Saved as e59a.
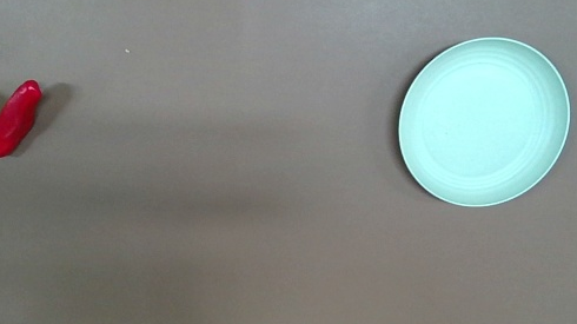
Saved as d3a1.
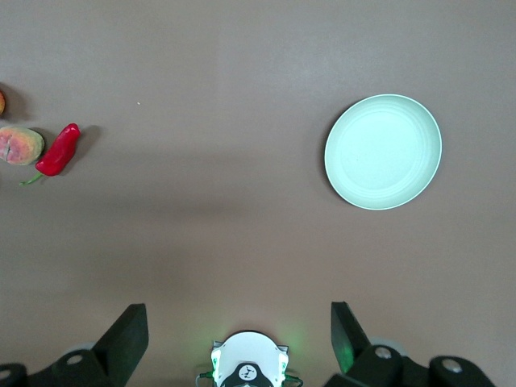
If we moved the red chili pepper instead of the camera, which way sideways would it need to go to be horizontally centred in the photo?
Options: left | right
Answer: right
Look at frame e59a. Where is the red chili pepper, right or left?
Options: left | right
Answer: left
